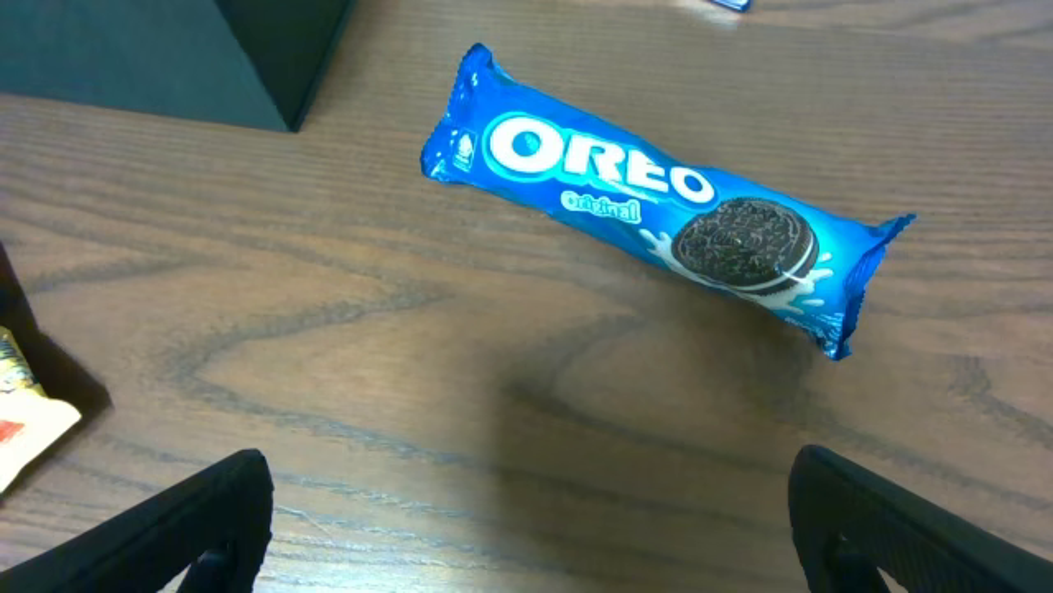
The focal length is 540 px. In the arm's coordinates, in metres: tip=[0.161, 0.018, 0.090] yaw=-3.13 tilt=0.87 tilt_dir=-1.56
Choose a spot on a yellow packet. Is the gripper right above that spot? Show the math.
Yellow packet: at (38, 417)
Where the gripper would land: (523, 518)
Error right in the picture ≈ -0.171 m
Error up in the picture ≈ 0.030 m
Picture right, in the arm's axes = (cos(yaw), sin(yaw)) = (cos(-3.13), sin(-3.13)) = (-1.000, -0.012)
Picture up, in the arm's axes = (-sin(yaw), cos(yaw)) = (0.012, -1.000)
Move = error right · picture right + error up · picture up = -0.171 · (-1.000, -0.012) + 0.030 · (0.012, -1.000) = (0.171, -0.028) m
Goal = tip + move = (0.161, 0.018) + (0.171, -0.028) = (0.332, -0.010) m
Length of the move = √(0.171² + (-0.028)²) = 0.173 m
Lined up (within 0.02 m)? 0.173 ≥ 0.02, so no
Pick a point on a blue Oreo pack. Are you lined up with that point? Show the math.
Blue Oreo pack: at (718, 229)
Where the gripper would land: (523, 518)
Error right in the picture ≈ 0.068 m
Error up in the picture ≈ 0.092 m
Picture right, in the arm's axes = (cos(yaw), sin(yaw)) = (cos(-3.13), sin(-3.13)) = (-1.000, -0.012)
Picture up, in the arm's axes = (-sin(yaw), cos(yaw)) = (0.012, -1.000)
Move = error right · picture right + error up · picture up = 0.068 · (-1.000, -0.012) + 0.092 · (0.012, -1.000) = (-0.067, -0.093) m
Goal = tip + move = (0.161, 0.018) + (-0.067, -0.093) = (0.094, -0.075) m
Length of the move = √((-0.067)² + (-0.093)²) = 0.115 m
Lined up (within 0.02 m)? 0.115 ≥ 0.02, so no
